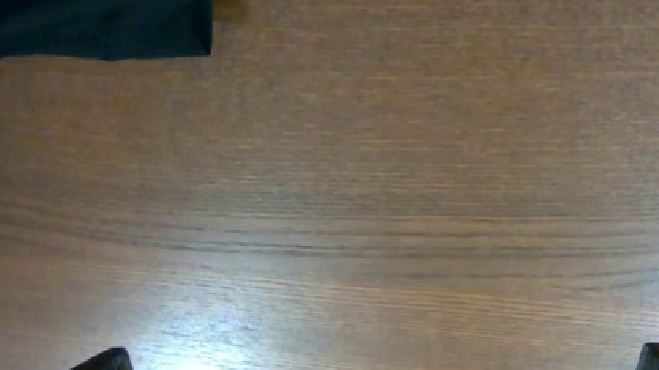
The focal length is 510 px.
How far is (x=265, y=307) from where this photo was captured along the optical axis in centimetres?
27.7

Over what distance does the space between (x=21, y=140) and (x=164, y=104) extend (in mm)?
92

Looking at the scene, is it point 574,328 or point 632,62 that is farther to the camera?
point 574,328

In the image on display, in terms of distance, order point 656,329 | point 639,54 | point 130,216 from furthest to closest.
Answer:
point 130,216
point 656,329
point 639,54

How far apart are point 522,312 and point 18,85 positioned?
285 mm

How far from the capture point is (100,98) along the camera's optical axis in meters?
0.276

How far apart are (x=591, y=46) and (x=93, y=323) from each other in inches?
12.00

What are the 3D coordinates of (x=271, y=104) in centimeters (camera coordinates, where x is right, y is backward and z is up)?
(-2.6, -24.9, 3.8)

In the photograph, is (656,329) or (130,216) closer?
(656,329)

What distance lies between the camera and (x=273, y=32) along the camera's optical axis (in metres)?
0.240

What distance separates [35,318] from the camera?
0.328m

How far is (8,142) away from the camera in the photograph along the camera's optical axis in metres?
0.301

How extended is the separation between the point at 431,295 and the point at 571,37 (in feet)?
0.440

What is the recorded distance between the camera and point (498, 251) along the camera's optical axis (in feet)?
0.761

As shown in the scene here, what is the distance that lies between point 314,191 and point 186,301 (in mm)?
101

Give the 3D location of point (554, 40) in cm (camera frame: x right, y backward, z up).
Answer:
(9.4, -20.4, 6.1)

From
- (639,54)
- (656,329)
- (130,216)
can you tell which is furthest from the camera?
(130,216)

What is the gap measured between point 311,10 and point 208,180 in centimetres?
9.9

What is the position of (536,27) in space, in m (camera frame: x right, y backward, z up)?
(0.087, -0.205, 0.066)

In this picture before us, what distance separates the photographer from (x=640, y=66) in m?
0.197

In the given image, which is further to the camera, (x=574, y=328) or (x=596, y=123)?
(x=574, y=328)

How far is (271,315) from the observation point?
278 mm

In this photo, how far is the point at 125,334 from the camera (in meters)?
0.311
